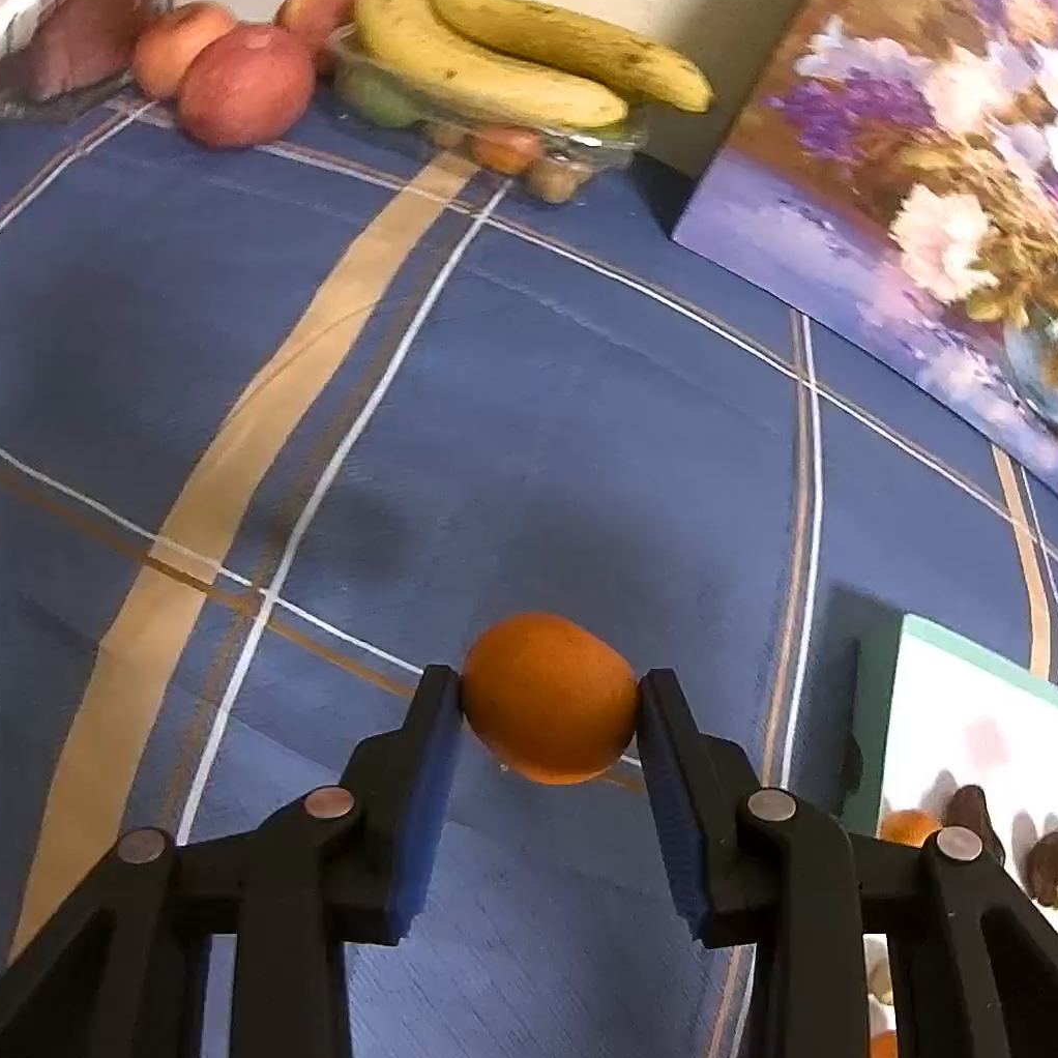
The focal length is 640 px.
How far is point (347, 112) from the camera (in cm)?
30.6
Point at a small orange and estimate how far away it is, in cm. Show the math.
Location: (551, 695)
Edge pixels: (470, 650), (625, 747)
Apparent span = √((625 - 470)² + (747 - 650)²) = 183 px
Actual span ≈ 3.3 cm
Depth = focal length × actual span / apparent span = 640 × 3.3 / 183 = 11.5 cm
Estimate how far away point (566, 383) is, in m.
0.27
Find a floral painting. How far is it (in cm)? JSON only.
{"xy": [994, 163], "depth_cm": 25.9}
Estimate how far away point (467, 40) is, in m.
0.29
